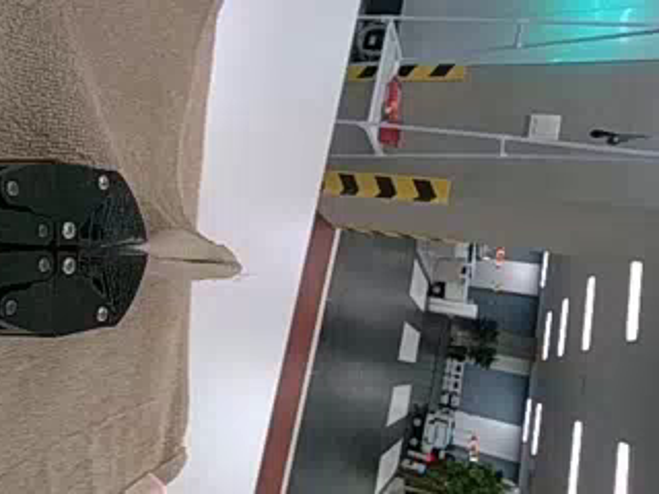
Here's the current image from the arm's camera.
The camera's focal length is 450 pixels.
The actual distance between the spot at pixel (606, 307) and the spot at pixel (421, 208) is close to 583 cm.
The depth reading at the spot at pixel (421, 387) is 909 cm.
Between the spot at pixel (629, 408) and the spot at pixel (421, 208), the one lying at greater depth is the spot at pixel (629, 408).
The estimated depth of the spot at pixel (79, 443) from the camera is 25 cm.
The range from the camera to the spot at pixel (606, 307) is 680 cm.
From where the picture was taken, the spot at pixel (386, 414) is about 602 cm away.
